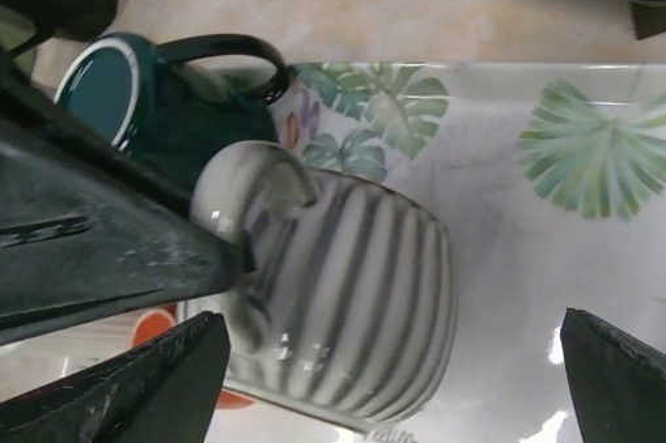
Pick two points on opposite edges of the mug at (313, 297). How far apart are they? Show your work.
Physical size ≈ 7.3 cm
Edge pixels: (278, 405), (353, 176)
Size in the image = √((353 - 278)² + (405 - 176)²) = 241 px
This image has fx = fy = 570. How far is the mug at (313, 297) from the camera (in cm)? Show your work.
Depth = focal length × physical size / size in the image = 570 × 7.3 / 241 = 17.3 cm
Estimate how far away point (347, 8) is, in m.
0.33
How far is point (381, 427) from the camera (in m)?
0.27
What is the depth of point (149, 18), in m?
0.41
